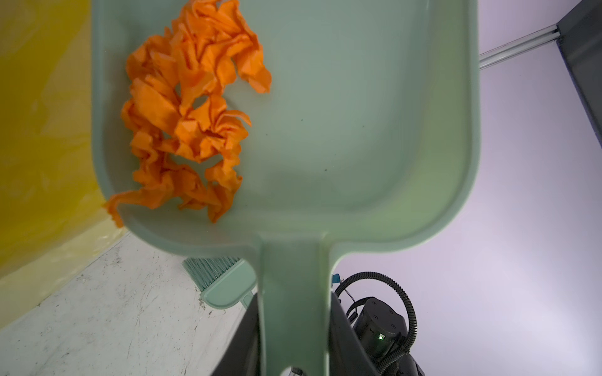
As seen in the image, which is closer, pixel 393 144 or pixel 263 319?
pixel 263 319

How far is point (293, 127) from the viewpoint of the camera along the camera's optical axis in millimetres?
100

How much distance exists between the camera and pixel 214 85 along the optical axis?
9.3 cm

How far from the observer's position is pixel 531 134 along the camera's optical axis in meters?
0.584

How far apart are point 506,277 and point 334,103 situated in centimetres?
82.5

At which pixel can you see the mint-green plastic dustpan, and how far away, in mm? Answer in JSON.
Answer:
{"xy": [358, 113], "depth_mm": 99}

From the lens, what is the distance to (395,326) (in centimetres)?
32.4

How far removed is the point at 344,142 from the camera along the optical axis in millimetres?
100

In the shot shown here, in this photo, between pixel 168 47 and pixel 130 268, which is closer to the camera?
pixel 168 47

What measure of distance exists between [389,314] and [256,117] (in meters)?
0.369

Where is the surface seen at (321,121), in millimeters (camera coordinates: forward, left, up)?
(99, -12, 28)

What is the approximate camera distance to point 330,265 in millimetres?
72

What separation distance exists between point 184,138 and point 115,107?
2.5 centimetres

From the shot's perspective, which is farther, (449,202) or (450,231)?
(450,231)

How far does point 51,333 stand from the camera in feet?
0.822

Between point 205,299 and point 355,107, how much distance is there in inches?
15.63

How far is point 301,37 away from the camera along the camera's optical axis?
9.8cm

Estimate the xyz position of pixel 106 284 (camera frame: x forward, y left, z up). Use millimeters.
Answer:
(310, 277, -136)
